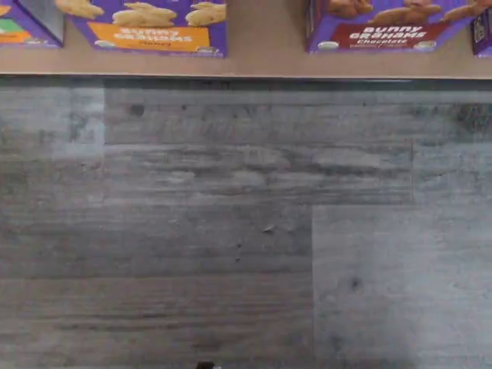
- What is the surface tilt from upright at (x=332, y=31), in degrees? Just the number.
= 1
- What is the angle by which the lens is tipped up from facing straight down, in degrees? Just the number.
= 4
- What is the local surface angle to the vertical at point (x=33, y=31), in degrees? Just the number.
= 2
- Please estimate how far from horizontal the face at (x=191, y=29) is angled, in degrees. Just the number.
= 89
